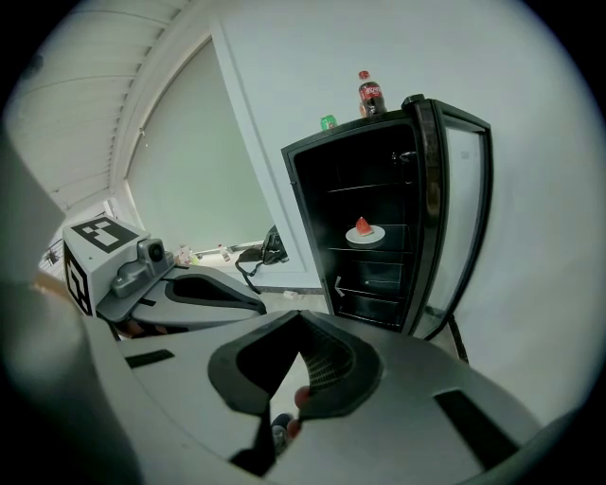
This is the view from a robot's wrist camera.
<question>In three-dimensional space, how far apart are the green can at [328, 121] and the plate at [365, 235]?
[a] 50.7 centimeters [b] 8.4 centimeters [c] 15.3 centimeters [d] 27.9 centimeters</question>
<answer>a</answer>
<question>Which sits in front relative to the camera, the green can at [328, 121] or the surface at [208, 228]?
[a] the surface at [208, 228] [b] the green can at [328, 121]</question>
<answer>b</answer>
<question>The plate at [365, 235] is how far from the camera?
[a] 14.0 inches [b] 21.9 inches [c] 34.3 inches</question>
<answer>b</answer>
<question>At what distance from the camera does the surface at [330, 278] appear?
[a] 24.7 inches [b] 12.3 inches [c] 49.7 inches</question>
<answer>a</answer>
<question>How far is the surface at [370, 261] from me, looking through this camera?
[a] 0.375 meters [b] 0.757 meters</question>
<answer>b</answer>
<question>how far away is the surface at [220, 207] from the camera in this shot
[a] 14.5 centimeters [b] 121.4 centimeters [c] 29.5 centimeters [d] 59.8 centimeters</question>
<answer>b</answer>
